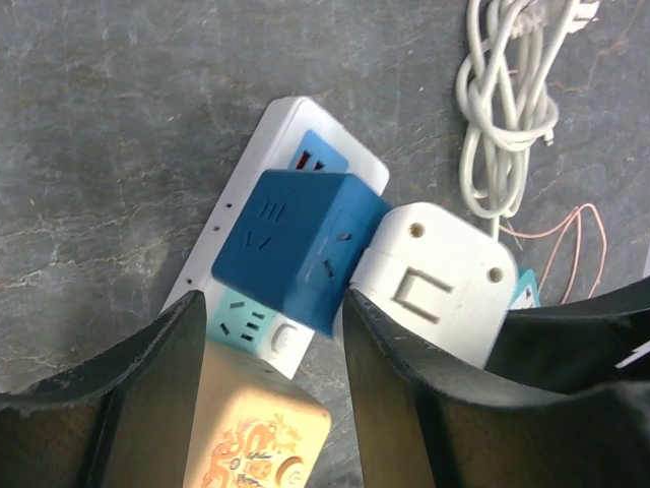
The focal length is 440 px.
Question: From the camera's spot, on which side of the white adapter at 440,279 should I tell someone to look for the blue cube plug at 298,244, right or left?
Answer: Left

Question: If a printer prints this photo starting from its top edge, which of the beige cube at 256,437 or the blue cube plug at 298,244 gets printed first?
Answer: The blue cube plug

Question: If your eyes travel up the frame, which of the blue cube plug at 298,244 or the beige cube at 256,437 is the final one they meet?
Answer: The blue cube plug

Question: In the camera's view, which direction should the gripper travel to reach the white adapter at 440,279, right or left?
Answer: Right

